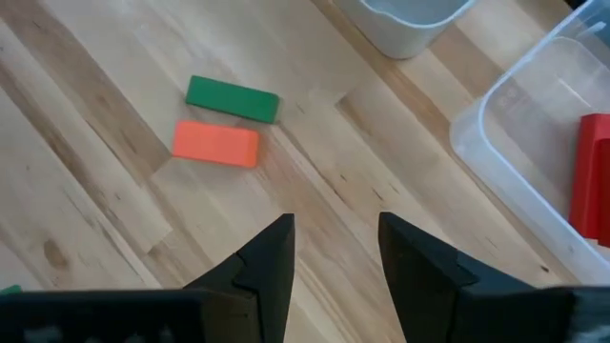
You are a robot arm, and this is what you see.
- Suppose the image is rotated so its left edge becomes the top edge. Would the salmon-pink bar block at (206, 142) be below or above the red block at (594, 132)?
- above
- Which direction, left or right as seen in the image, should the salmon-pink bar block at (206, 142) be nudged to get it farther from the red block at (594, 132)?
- left
